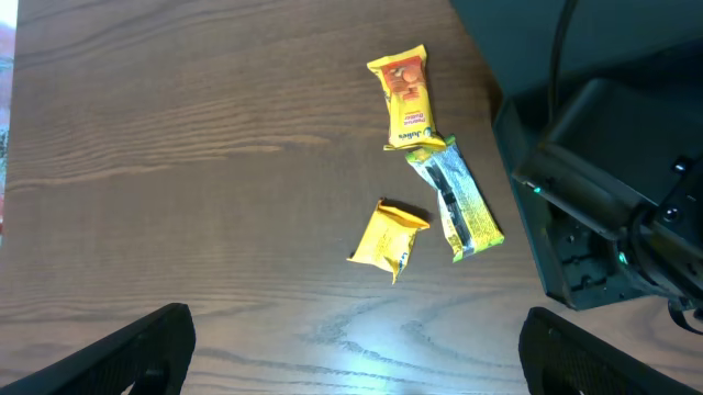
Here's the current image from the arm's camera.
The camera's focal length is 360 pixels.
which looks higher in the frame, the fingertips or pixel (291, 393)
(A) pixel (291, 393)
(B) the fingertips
(B)
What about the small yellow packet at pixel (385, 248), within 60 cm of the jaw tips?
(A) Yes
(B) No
(A)
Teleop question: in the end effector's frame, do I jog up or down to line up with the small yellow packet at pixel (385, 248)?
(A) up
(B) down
(B)
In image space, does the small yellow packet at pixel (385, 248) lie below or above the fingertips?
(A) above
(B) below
(A)
